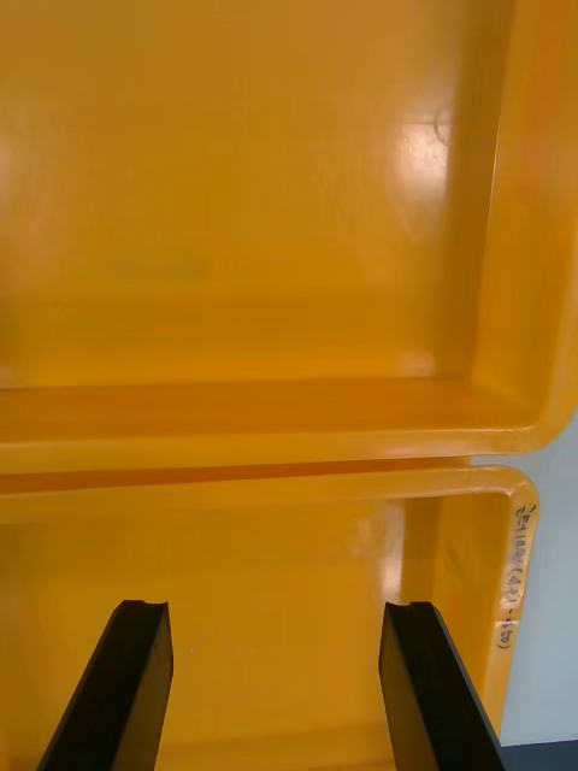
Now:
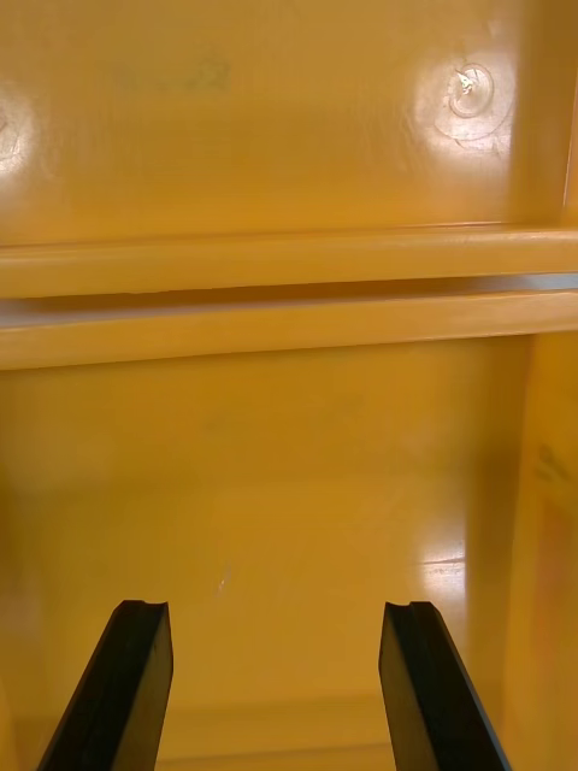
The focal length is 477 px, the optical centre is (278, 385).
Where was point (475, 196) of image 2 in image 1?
[402, 358]
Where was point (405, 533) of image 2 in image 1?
[341, 606]
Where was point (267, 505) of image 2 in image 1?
[229, 586]
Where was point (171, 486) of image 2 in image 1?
[150, 572]
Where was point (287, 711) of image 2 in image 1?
[242, 742]
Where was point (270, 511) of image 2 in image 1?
[231, 591]
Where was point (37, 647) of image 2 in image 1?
[32, 698]
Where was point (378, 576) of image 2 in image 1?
[319, 638]
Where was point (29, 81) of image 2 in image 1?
[38, 265]
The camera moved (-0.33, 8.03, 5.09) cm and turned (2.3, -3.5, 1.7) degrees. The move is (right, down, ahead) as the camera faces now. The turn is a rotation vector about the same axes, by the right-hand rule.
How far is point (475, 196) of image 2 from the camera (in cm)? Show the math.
Match in image 1: (402, 358)
Lens distortion: small
Corrected for the turn = (402, 358) rotated by (-2.3, 3.5, -1.7) degrees = (433, 373)
Shift in y = 373 − 196 = 177 px
Pixels from centre = 373 − 385 = -12 px
Depth = (focal length × move down − pixels from centre × move ahead) / shift = (477 × 8.03 − (-12) × 5.09) / 177 = (3830.31 − (-61.08)) / 177 = 3891.39 / 177 = 22.0 cm
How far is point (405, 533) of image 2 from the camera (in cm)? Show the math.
Match in image 1: (341, 606)
Lens distortion: small
Corrected for the turn = (341, 606) rotated by (-2.3, 3.5, -1.7) degrees = (380, 630)
Shift in y = 630 − 533 = 97 px
Pixels from centre = 630 − 385 = 245 px
Depth = (focal length × move down − pixels from centre × move ahead) / shift = (477 × 8.03 − 245 × 5.09) / 97 = (3830.31 − 1247.05) / 97 = 2583.26 / 97 = 26.6 cm
